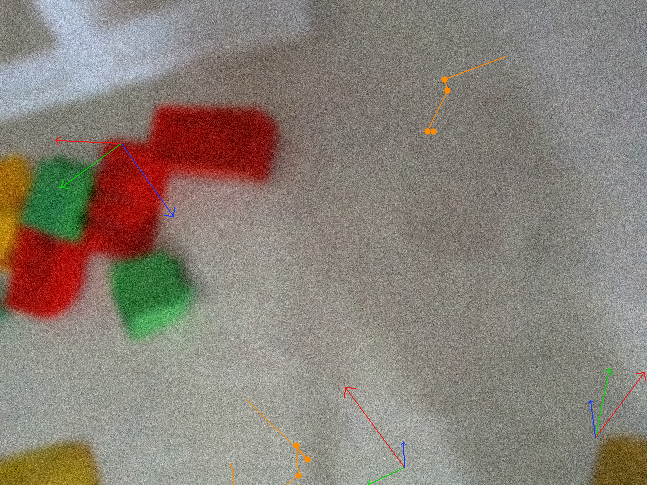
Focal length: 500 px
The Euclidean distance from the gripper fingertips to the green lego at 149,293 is 18.5 cm.
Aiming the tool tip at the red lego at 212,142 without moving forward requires 6.4 cm left and 2.4 cm up.
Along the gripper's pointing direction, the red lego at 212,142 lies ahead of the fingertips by 18.7 cm.
